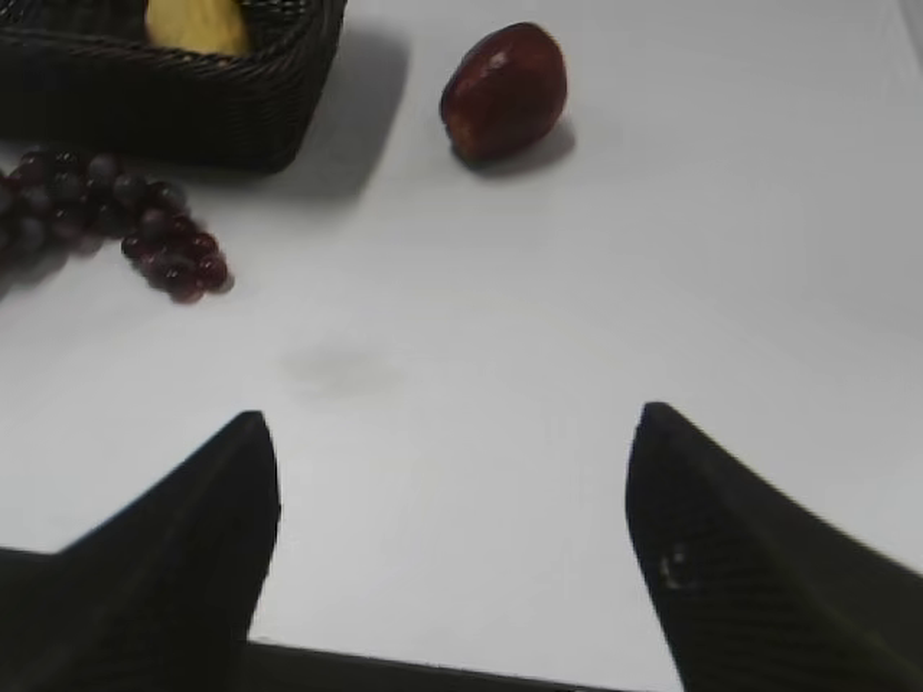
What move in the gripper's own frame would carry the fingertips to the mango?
left 155 millimetres / up 58 millimetres / forward 383 millimetres

